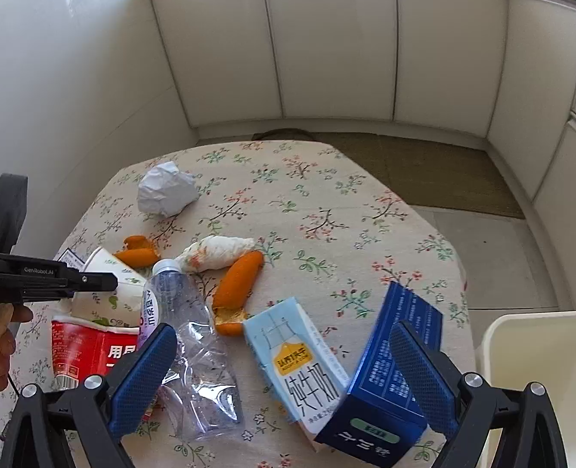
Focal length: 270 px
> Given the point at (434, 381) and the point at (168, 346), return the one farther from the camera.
The point at (168, 346)
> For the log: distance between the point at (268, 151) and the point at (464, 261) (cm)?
51.7 cm
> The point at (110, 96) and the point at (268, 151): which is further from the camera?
The point at (110, 96)
